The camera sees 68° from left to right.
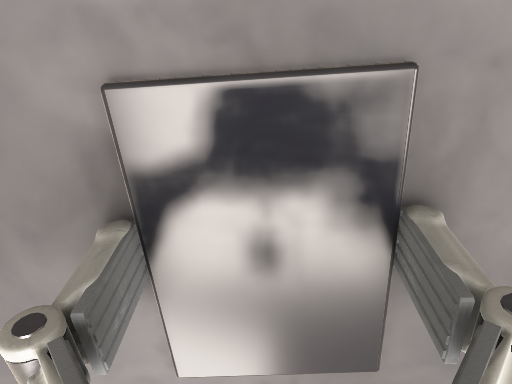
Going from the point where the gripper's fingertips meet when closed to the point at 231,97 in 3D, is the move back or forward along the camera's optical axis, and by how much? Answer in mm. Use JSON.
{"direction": "back", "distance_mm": 27}

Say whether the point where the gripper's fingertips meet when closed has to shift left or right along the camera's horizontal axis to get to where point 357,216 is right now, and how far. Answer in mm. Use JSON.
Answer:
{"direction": "right", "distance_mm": 29}

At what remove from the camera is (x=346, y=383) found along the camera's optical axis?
0.176 meters

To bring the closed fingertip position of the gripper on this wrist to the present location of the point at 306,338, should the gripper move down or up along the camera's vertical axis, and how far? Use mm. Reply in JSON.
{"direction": "down", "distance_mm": 41}

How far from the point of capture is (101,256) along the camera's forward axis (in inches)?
4.52

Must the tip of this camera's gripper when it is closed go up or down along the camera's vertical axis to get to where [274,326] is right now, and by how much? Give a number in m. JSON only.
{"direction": "down", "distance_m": 0.035}

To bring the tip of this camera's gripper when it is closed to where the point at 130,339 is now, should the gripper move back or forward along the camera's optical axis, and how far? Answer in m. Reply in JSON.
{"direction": "forward", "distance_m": 0.029}

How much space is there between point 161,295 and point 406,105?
10.8 centimetres

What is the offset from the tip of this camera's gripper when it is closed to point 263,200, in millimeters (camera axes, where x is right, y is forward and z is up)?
(-2, -11, 16)

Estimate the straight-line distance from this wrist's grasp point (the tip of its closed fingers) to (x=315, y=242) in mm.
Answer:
17

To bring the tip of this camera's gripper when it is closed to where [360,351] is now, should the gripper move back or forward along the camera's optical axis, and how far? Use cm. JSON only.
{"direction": "forward", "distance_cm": 2.3}

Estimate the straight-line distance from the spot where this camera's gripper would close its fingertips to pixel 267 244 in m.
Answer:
0.003

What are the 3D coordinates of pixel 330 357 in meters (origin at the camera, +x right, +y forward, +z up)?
(0.031, 0.160, -0.070)

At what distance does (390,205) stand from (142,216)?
8.2 cm

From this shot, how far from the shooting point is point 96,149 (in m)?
0.121

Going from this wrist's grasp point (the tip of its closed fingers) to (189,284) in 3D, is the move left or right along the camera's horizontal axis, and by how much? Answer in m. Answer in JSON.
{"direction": "left", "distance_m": 0.029}

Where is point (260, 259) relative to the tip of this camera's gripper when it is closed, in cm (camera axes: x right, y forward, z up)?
(-0.3, 0.0, -0.5)

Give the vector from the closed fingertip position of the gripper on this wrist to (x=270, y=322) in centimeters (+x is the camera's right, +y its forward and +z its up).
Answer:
(0.1, 1.5, -3.3)

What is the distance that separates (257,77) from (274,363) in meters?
0.120

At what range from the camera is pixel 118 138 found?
114 mm
